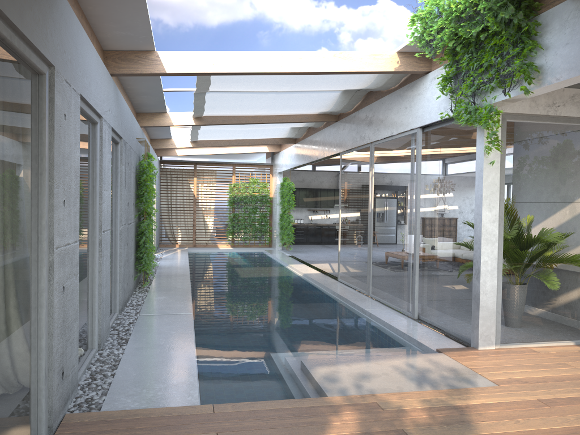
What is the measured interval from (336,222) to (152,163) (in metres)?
12.5

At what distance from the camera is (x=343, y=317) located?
296 inches

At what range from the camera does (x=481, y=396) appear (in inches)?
166

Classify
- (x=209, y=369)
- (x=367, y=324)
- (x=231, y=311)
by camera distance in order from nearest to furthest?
1. (x=209, y=369)
2. (x=367, y=324)
3. (x=231, y=311)

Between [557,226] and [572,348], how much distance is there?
139 centimetres

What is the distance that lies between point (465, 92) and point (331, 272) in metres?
7.01

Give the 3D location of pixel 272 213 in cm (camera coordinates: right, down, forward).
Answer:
(-67, -16, 1883)

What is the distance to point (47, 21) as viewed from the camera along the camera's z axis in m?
3.15

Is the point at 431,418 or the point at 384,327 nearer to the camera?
the point at 431,418

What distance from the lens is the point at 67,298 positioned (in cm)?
379

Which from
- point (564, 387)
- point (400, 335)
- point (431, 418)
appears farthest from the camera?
point (400, 335)

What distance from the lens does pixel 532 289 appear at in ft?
19.0

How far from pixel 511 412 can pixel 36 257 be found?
11.9 feet

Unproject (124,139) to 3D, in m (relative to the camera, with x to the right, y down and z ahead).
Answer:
(-2.38, -1.12, 7.21)

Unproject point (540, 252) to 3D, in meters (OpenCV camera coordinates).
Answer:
(2.89, 0.41, 5.80)

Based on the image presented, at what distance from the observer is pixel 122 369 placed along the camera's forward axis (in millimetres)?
4787

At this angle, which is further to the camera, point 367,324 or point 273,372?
point 367,324

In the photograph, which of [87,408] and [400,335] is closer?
[87,408]

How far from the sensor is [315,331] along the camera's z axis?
261 inches

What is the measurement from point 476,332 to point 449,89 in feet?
9.33

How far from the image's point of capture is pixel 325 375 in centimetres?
469

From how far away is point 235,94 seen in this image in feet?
28.5

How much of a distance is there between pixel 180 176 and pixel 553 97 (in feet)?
48.2
